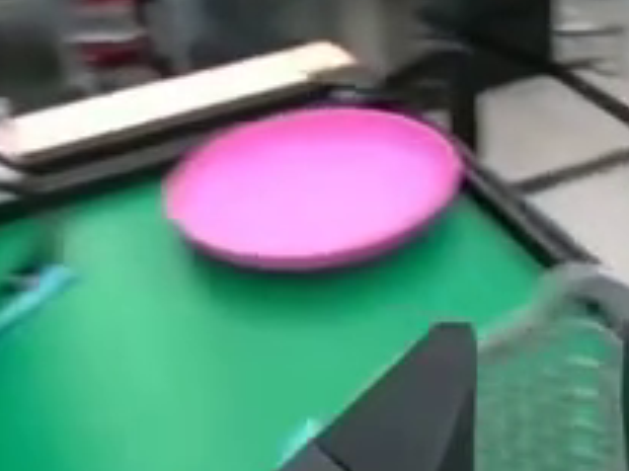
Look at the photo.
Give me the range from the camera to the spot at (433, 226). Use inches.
approximately 26.2 inches

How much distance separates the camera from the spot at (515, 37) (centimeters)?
approximately 278.7 centimeters

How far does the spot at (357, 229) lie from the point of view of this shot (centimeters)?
approximately 65.8 centimeters

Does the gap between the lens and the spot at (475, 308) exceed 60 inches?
no

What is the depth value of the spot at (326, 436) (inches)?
approximately 3.0 inches

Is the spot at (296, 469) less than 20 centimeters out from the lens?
yes

